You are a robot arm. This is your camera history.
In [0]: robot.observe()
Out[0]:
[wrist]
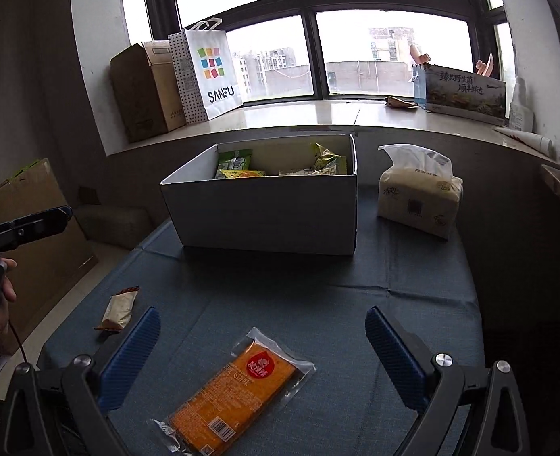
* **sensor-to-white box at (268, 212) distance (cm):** 32.8
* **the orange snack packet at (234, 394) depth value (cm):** 18.1
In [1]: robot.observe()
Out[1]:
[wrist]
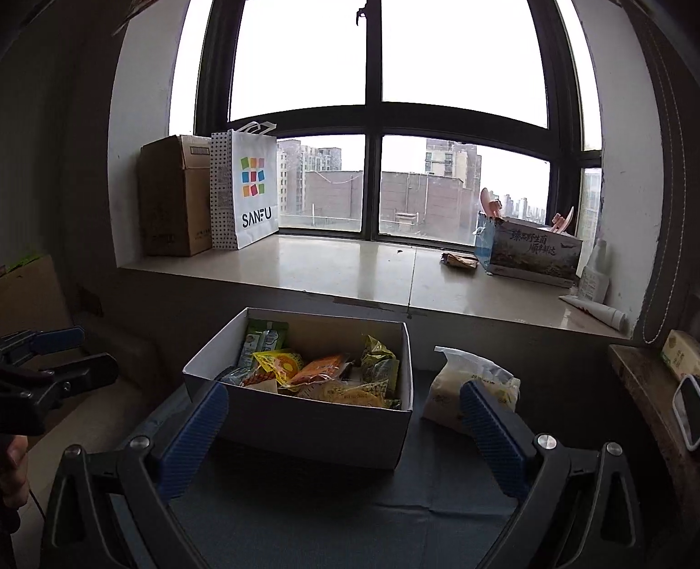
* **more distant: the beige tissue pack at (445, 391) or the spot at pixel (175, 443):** beige tissue pack at (445, 391)
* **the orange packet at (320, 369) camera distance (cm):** 38.1
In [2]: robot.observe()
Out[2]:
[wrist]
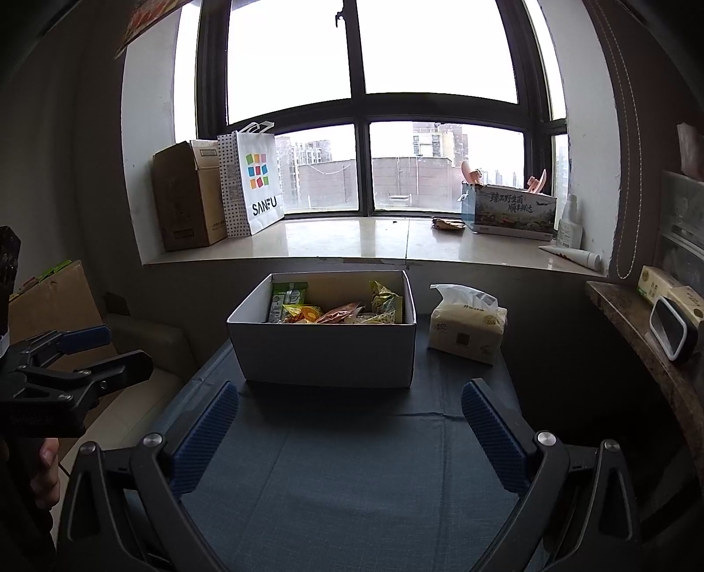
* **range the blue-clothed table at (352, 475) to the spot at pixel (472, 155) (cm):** 113.3
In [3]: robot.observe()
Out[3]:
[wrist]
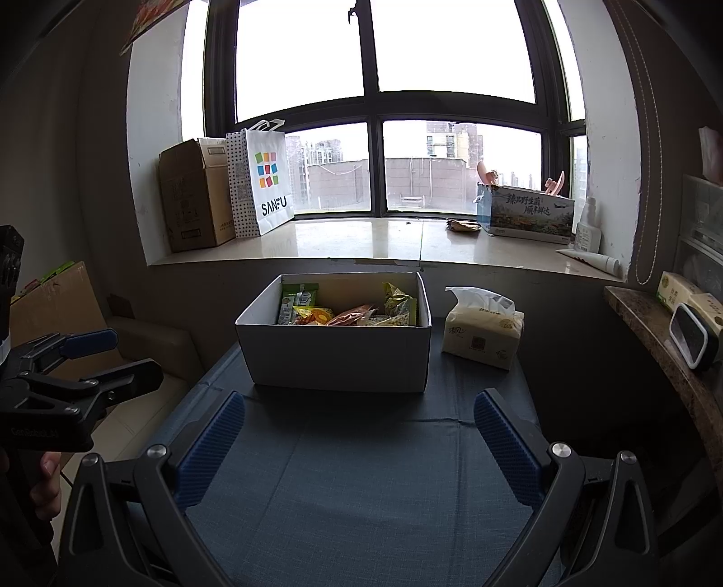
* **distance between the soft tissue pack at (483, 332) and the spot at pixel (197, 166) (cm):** 93.4
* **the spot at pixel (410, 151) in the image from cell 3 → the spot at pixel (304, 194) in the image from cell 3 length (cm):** 49.2
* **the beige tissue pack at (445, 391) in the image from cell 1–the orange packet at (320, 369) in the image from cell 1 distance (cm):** 18.4
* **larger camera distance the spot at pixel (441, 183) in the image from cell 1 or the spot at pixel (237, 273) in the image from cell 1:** spot at pixel (441, 183) in the image from cell 1
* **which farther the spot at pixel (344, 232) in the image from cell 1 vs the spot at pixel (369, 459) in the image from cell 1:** spot at pixel (344, 232) in the image from cell 1
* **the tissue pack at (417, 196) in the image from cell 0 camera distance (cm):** 33.4
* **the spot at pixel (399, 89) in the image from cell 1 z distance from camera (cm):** 83.4
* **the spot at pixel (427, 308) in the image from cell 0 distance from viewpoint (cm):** 24.2
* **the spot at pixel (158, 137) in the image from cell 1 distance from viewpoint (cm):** 75.0
